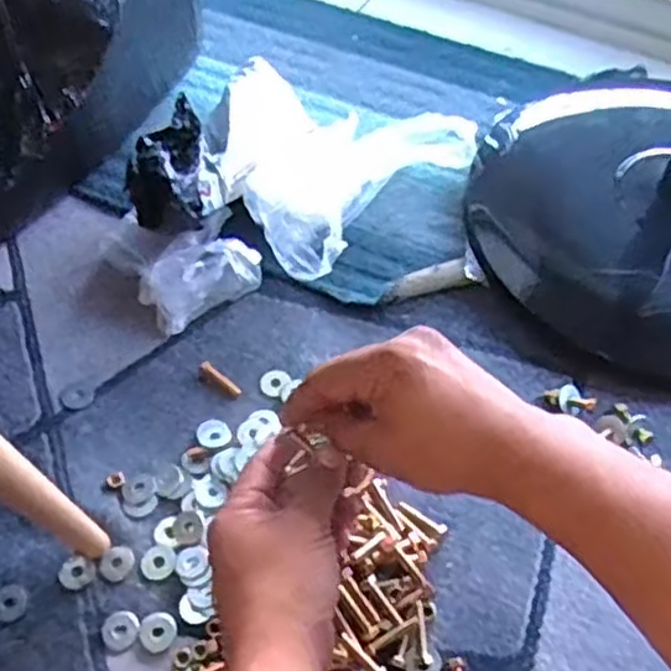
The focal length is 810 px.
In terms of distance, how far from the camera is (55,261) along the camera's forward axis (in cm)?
74.4

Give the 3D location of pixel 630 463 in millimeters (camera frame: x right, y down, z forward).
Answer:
(146, 64, 402)

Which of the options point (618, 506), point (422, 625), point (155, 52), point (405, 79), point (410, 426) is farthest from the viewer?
point (405, 79)

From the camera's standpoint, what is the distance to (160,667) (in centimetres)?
54.0

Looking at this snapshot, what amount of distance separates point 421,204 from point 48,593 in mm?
457

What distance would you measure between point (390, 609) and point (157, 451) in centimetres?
21.4

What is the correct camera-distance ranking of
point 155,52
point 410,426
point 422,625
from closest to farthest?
1. point 410,426
2. point 422,625
3. point 155,52

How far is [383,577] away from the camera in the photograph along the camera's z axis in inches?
21.84

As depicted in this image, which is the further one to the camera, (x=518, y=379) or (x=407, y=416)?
(x=518, y=379)

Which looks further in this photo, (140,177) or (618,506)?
(140,177)

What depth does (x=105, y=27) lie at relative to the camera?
1.860 ft

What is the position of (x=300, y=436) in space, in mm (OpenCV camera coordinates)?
(-21, 61, 495)

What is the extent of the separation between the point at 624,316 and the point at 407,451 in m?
0.405

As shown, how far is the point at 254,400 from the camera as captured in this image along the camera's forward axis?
2.138 ft

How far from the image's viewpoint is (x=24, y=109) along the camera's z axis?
55.3cm

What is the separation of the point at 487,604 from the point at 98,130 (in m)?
0.532

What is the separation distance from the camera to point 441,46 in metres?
0.901

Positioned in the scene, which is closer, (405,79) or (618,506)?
(618,506)

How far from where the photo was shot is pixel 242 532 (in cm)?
43.8

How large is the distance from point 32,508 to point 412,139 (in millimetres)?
463

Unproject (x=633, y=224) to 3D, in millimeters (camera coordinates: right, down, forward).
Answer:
(265, -99, 723)

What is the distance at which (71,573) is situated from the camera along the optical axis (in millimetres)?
579

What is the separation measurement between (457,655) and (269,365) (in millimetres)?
267
